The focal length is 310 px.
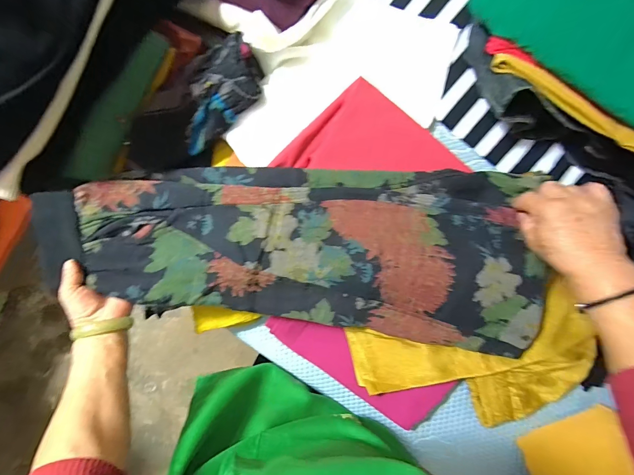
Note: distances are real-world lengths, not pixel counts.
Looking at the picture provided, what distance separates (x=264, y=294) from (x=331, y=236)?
0.137 meters

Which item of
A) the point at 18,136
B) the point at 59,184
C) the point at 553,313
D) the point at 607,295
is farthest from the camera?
the point at 553,313

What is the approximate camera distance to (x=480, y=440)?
22.70 inches

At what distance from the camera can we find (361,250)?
45.6 cm

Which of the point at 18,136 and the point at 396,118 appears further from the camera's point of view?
the point at 396,118

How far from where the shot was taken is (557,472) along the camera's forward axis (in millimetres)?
484

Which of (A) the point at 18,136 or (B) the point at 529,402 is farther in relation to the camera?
(B) the point at 529,402

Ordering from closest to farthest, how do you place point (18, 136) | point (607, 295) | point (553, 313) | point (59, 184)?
point (607, 295), point (18, 136), point (59, 184), point (553, 313)

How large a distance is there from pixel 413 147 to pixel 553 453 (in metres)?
0.516

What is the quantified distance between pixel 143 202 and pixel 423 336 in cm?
45.6

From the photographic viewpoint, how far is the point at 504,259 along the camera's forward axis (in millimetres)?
454

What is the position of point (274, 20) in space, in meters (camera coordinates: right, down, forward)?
(-0.063, -0.312, 0.459)

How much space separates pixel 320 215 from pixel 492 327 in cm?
30.7

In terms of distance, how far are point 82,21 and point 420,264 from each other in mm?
499

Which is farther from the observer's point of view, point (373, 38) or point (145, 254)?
point (373, 38)

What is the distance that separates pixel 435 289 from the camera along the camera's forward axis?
1.503 feet

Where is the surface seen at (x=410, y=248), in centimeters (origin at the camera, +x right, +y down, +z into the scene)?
(13.4, 1.7, 45.7)

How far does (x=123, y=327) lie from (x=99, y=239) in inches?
5.00

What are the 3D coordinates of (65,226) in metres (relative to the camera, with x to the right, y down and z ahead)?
(-0.333, -0.014, 0.400)

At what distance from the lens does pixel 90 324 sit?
391 mm

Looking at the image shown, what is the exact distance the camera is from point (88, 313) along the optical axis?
397 millimetres

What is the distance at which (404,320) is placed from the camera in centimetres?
47.7

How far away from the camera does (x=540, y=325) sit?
48.4 cm
